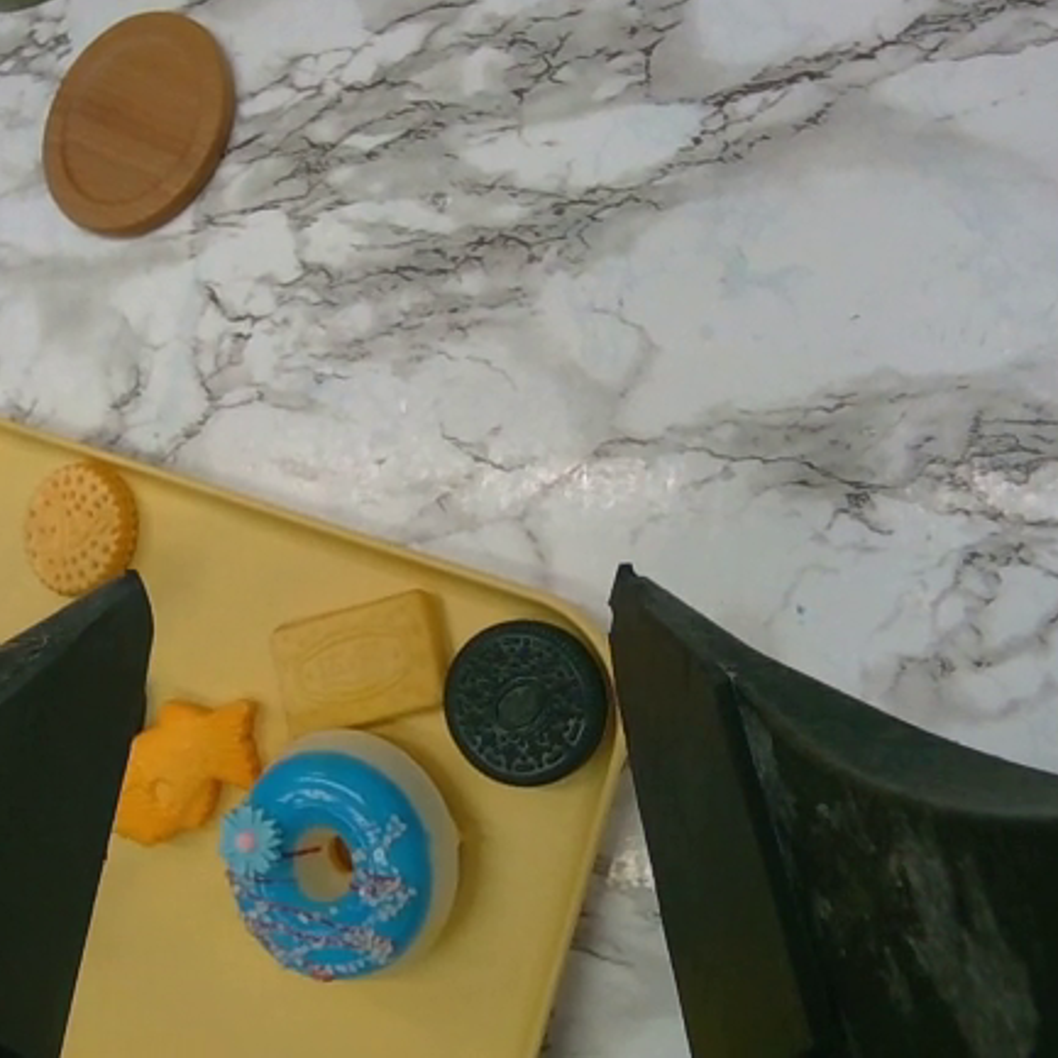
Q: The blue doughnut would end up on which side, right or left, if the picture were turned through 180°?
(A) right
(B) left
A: A
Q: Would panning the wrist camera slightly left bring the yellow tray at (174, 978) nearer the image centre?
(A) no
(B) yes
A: B
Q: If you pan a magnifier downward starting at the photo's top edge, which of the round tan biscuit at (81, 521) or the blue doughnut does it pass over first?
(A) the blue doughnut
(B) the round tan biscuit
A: B
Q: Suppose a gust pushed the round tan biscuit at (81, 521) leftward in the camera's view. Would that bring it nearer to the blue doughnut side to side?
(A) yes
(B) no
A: B
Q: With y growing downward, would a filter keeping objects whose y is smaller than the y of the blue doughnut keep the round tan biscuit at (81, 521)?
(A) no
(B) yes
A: B
